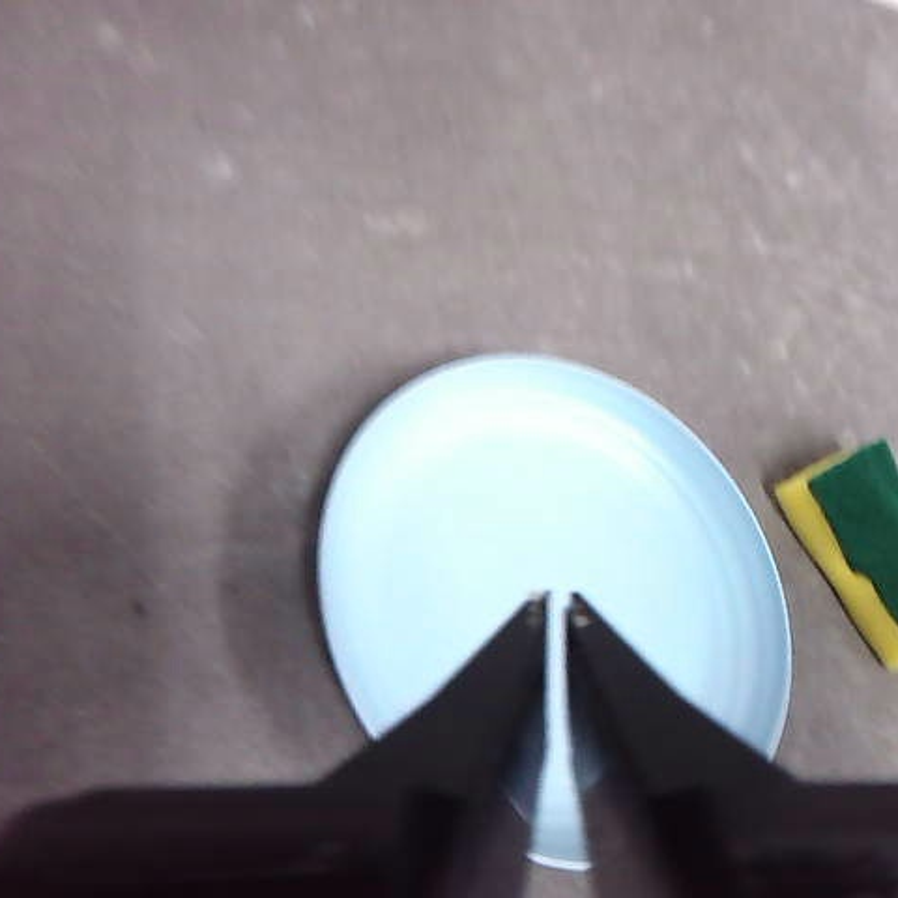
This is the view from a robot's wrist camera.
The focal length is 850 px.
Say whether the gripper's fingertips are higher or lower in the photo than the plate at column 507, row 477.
In the photo, the gripper's fingertips appear lower than the plate at column 507, row 477.

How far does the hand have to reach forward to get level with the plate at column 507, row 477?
The gripper's remaining advance to be level with the plate is 21.6 centimeters.

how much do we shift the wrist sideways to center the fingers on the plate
The lateral move that lines the hand up with the plate is 2.1 centimeters left.

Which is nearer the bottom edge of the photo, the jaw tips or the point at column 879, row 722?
The point at column 879, row 722 is closer to the bottom edge than the jaw tips.

